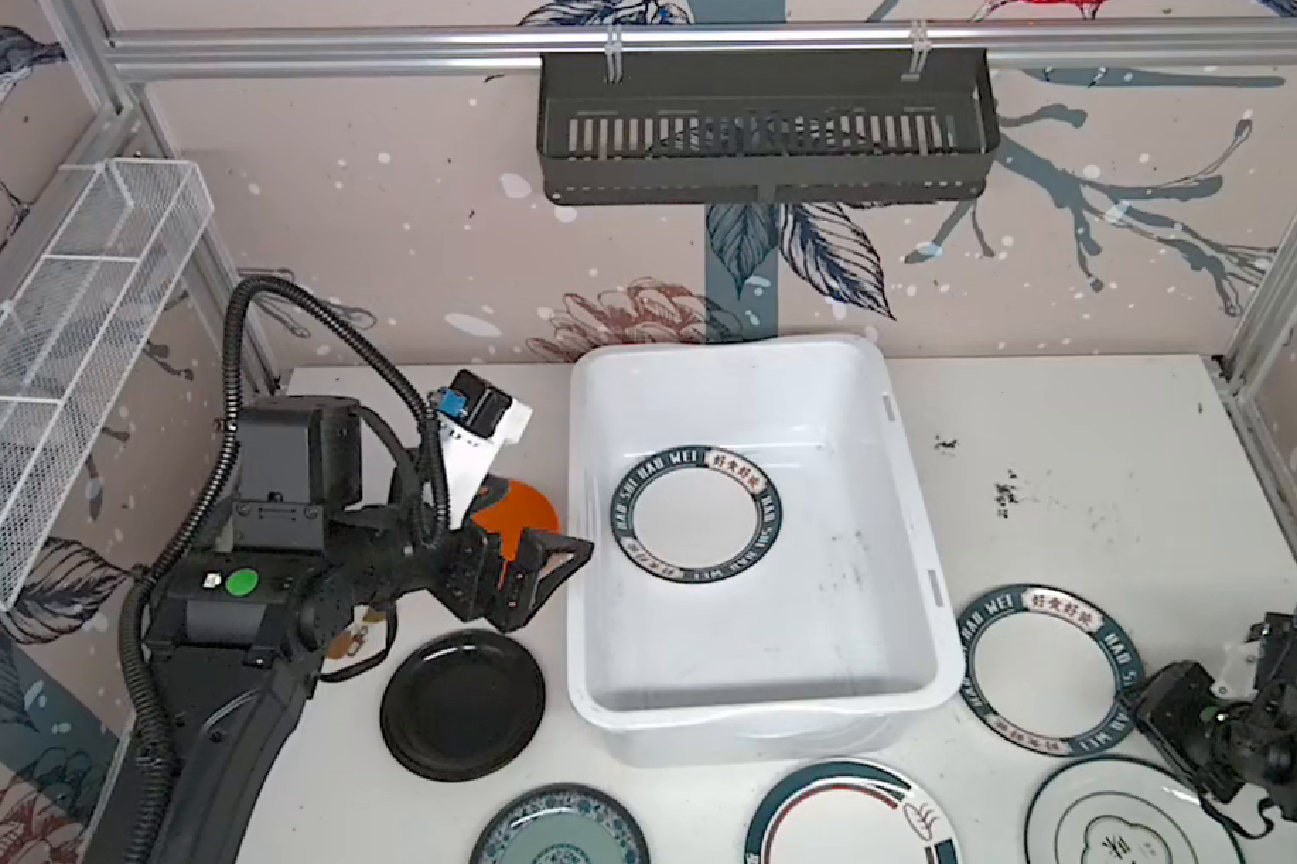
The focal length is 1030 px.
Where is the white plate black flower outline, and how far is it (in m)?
(1126, 857), 0.863 m
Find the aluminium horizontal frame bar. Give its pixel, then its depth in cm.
(1140, 34), 92.3 cm
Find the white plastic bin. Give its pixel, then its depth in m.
(754, 581), 1.040 m
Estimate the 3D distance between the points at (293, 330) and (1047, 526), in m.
0.901
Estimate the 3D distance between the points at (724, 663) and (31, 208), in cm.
72.6
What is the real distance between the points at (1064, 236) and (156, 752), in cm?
101.6
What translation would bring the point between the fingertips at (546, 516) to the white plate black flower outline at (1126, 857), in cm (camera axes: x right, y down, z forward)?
46.8, 29.3, 12.4
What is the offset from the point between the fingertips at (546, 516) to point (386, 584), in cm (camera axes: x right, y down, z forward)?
-7.7, 3.4, -12.4
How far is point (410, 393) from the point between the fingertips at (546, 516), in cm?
15.7
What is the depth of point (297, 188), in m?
1.090
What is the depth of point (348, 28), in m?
0.927
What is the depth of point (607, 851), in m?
0.871
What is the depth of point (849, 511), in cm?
109.1
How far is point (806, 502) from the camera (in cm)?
110.0
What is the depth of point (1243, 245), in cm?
116.0
